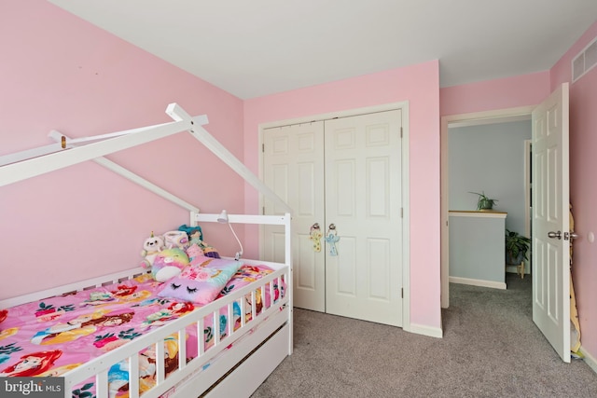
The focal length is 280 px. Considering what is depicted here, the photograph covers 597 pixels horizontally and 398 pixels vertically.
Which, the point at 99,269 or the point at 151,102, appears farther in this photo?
the point at 151,102

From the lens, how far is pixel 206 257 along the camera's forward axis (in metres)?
2.01

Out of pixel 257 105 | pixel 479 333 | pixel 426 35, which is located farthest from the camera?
pixel 257 105

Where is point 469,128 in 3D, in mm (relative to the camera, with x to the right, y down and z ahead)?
(2695, -1116, 4398)

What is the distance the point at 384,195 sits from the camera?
261 cm

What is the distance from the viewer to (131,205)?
2.03 m

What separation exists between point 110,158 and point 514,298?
4215 mm

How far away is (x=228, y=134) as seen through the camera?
9.89 ft

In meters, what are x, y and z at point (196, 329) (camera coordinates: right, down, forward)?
(-0.48, 0.61, 1.30)

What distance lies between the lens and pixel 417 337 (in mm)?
2344

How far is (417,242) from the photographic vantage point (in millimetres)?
2459

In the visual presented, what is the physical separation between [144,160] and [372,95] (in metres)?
2.05

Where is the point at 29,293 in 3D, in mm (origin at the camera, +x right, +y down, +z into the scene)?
(-1464, 512, 1520)

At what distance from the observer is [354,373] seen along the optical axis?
1.86 metres

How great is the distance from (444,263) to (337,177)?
145cm

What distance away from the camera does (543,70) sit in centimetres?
254

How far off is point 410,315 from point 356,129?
178 centimetres

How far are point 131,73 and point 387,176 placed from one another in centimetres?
224

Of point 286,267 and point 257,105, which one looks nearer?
point 286,267

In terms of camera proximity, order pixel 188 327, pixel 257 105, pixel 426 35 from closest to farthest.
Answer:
1. pixel 188 327
2. pixel 426 35
3. pixel 257 105

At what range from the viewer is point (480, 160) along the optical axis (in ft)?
14.3

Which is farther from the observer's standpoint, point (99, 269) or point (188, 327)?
point (99, 269)

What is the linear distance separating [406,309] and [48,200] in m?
2.73
